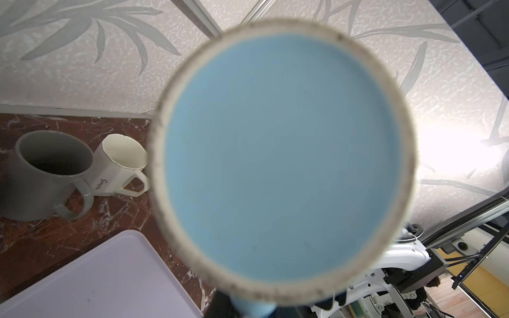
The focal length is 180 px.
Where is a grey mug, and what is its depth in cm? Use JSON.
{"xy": [48, 163], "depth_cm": 28.6}
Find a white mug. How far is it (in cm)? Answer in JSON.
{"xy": [106, 182], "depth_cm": 34.3}
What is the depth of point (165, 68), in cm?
59.6
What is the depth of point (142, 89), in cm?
59.6
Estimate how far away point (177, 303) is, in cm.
36.6
